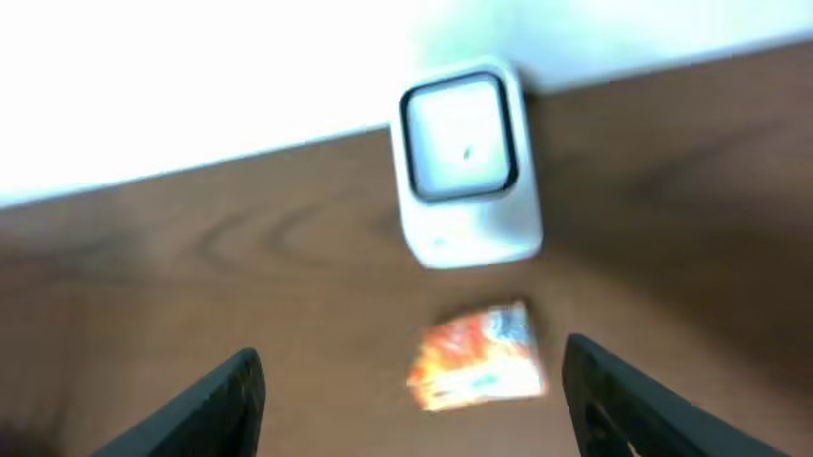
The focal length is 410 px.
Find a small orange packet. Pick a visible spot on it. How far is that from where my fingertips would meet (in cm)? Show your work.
Where the fingertips would meet: pixel (401, 378), depth: about 9.5 cm
Small orange packet: pixel (479, 358), depth: about 28.2 cm
Ahead = object depth - fingertip depth = 28.2 - 9.5 = 18.7 cm
Right of the fingertips: about 5.3 cm
Down from the fingertips: about 5.5 cm
Total distance = sqrt(ahead^2 + right^2 + down^2) = sqrt(18.7^2 + 5.3^2 + 5.5^2) = 20.2 cm
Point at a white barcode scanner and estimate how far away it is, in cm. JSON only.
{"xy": [469, 161], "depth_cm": 27.2}
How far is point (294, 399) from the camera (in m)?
0.324
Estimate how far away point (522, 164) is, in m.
0.257
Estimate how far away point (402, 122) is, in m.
0.281
